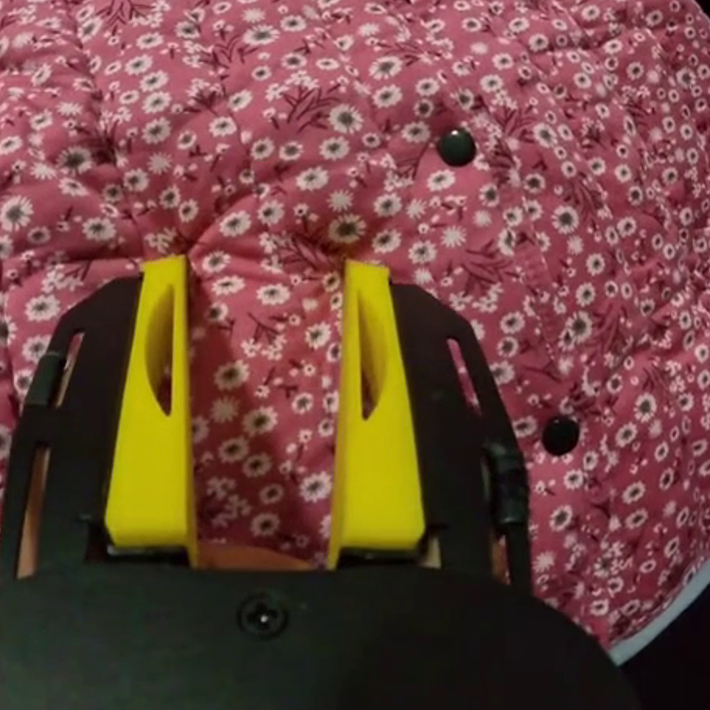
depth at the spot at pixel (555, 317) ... 20.4 centimeters
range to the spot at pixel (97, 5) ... 15.5 centimeters
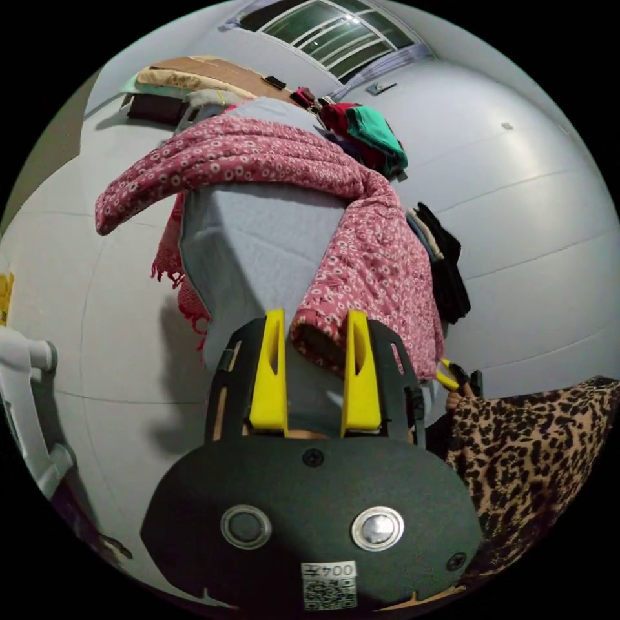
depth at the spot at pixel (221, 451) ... 4.6 centimeters
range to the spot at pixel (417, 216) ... 92.6 centimeters
